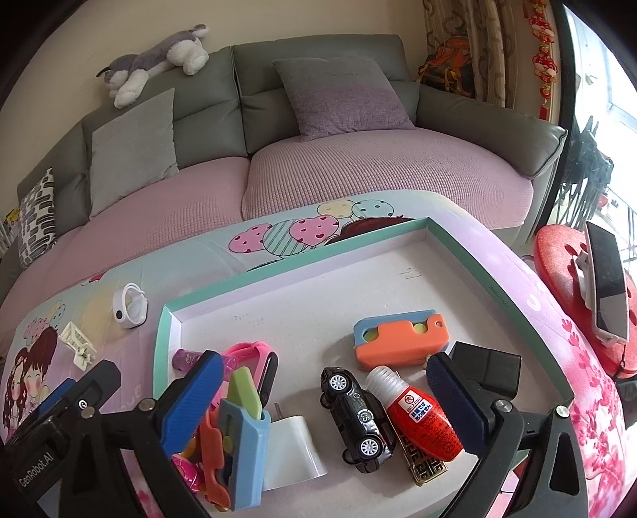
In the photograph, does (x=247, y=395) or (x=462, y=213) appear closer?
(x=247, y=395)

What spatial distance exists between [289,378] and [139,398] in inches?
6.11

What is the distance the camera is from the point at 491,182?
1.510ft

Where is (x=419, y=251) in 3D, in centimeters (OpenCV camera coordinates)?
(10.3, -3.2, 24.6)

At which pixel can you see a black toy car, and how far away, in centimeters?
(356, 418), 12.2 centimeters

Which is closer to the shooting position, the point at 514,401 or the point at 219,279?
the point at 514,401

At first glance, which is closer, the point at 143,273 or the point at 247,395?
the point at 247,395

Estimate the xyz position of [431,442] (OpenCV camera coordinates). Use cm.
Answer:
(5.9, 8.8, 10.3)

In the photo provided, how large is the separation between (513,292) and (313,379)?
211mm

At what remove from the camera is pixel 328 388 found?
0.136 m

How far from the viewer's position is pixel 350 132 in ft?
2.192

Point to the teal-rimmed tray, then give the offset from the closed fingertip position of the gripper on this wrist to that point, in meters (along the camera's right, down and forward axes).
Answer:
(278, 275), offset (-0.043, -0.042, 0.099)

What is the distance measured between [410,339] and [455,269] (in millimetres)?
107

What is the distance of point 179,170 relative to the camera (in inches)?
26.37

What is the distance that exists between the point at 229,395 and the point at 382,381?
0.294ft

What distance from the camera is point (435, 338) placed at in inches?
6.16

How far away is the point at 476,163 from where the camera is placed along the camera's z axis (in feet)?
1.568

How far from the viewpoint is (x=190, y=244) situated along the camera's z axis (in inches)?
12.84

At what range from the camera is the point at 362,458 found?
10.4 cm
